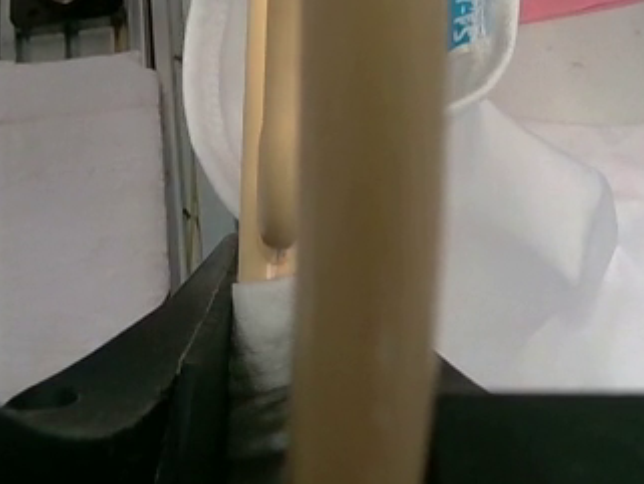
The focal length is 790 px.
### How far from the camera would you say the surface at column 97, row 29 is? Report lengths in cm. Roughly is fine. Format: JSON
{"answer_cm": 47}

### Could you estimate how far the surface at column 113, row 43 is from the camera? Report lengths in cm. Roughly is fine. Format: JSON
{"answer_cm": 47}

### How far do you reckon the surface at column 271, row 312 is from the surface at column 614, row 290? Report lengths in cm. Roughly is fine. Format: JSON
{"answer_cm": 35}

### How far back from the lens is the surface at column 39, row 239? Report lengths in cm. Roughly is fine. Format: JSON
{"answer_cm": 43}

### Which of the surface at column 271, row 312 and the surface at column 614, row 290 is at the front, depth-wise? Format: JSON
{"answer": "surface at column 271, row 312"}

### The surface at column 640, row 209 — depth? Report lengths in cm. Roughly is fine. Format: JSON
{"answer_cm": 43}

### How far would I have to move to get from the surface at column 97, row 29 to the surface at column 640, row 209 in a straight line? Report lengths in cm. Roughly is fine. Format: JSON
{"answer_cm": 33}

